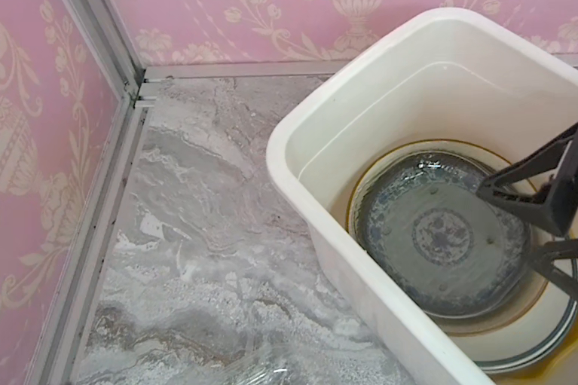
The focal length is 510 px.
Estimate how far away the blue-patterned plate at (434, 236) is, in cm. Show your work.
Actual size ≈ 15.6 cm
Edges: (390, 154), (490, 312)
Size in the image = √((490 − 390)² + (312 − 154)²) = 187 px
Depth = focal length × actual size / size in the image = 510 × 15.6 / 187 = 42.5 cm
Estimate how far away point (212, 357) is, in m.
0.467
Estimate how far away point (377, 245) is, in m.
0.453
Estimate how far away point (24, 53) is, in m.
0.521
